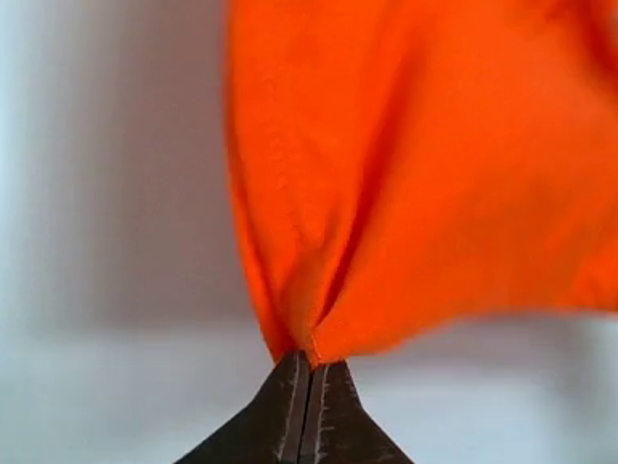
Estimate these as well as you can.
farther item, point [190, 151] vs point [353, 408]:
Point [190, 151]
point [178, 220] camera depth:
32.1 centimetres
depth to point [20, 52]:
28.9 centimetres
